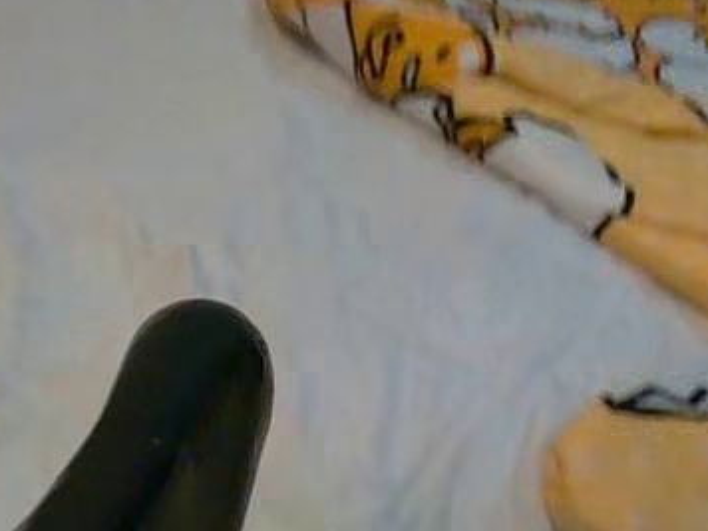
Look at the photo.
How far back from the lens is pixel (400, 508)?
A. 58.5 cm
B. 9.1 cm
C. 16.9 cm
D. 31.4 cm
D

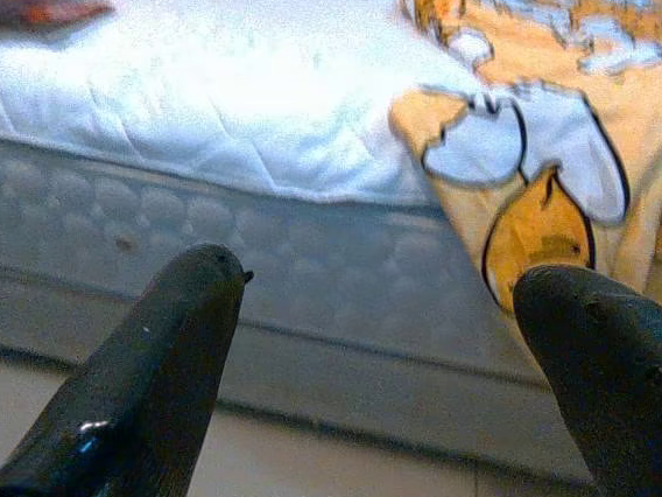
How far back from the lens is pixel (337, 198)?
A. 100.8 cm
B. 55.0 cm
B

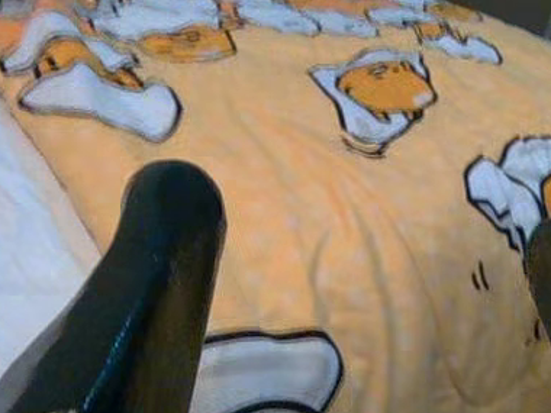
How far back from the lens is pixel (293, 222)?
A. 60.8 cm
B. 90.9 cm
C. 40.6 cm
C

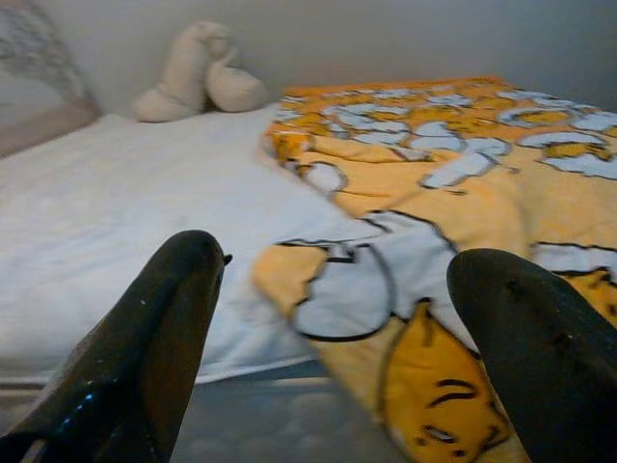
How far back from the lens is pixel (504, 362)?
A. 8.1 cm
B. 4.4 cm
A

